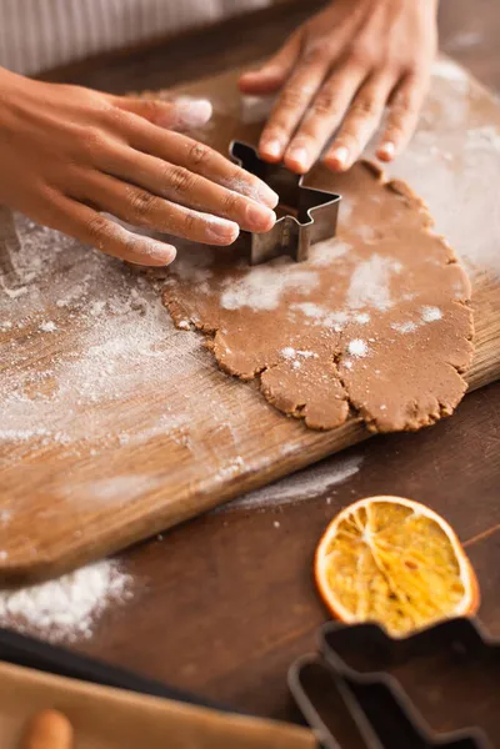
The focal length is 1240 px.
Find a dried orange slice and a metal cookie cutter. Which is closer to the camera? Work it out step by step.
Dried orange slice: at (394, 566), depth ≈ 51.3 cm
Metal cookie cutter: at (295, 205), depth ≈ 64.1 cm
Compare the depths: 51.3 < 64.1
Closer to the camera: dried orange slice
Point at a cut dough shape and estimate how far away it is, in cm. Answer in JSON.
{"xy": [341, 312], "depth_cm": 59.1}
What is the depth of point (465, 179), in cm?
65.8
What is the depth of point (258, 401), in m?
0.561
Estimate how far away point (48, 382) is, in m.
0.567
